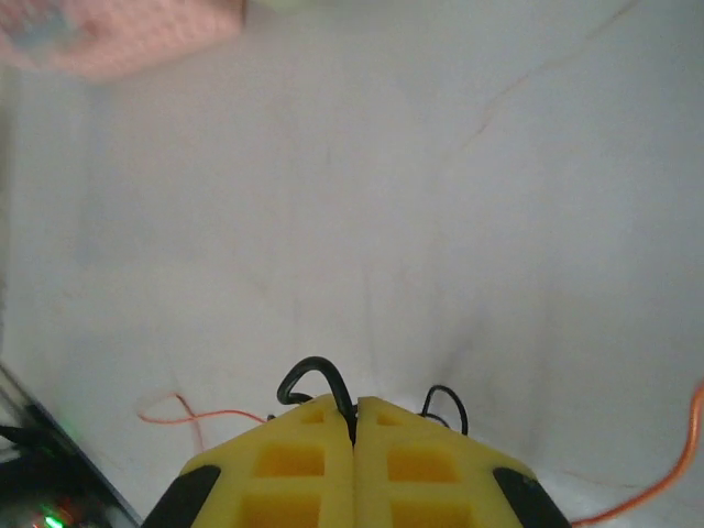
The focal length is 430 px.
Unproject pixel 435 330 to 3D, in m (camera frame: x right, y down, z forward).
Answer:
(0.041, 0.032, 0.207)

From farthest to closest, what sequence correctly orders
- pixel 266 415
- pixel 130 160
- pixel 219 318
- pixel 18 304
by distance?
pixel 18 304 → pixel 130 160 → pixel 219 318 → pixel 266 415

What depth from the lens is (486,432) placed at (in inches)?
7.62

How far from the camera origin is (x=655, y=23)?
0.154 metres

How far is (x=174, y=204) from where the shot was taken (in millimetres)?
324

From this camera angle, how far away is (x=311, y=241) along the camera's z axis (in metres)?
0.248

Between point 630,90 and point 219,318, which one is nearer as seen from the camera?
point 630,90

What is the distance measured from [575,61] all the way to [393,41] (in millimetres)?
87

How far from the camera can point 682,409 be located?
0.502 ft

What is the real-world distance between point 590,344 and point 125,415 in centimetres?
36.7

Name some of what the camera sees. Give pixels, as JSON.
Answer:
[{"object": "orange strand", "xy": [193, 417]}, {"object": "black cable", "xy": [318, 362]}]

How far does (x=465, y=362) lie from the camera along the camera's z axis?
0.650 feet

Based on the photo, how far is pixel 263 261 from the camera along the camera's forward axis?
0.890 feet

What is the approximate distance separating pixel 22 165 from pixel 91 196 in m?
0.172

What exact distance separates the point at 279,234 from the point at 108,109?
0.779 feet

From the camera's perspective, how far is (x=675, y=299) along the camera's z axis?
15.3 cm

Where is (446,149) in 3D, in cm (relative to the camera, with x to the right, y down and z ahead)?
(4.5, -5.4, 20.1)
